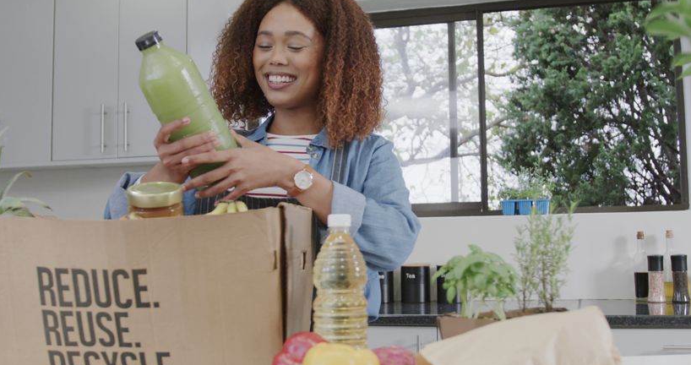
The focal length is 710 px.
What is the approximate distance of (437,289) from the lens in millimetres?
2928

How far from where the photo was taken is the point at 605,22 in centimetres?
316

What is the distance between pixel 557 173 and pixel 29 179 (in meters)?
2.57

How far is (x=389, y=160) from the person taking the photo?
53.4 inches

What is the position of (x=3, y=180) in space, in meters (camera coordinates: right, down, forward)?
(-1.72, -0.01, 3.64)

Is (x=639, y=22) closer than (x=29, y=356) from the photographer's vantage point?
No

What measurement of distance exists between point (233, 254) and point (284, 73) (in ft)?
2.15

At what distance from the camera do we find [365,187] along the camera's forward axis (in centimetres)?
133

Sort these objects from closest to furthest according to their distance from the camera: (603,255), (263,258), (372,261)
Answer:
1. (263,258)
2. (372,261)
3. (603,255)

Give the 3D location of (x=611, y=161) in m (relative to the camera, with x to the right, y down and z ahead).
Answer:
(1.18, -0.09, 3.10)

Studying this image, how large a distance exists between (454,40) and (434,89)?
25cm

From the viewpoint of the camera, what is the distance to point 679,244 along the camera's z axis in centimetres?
284

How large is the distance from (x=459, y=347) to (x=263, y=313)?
0.25 meters

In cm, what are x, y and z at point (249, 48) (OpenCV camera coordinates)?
(-20, -28, 150)

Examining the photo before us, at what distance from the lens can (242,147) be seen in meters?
1.09

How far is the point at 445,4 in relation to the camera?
327cm

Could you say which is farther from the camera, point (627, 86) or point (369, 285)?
point (627, 86)

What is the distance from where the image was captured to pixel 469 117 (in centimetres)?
323

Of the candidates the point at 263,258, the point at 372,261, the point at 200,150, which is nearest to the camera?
the point at 263,258

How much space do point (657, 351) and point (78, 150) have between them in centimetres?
250

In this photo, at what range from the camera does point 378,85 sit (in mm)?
1451

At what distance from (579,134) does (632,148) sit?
0.23 metres

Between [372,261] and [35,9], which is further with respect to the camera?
[35,9]
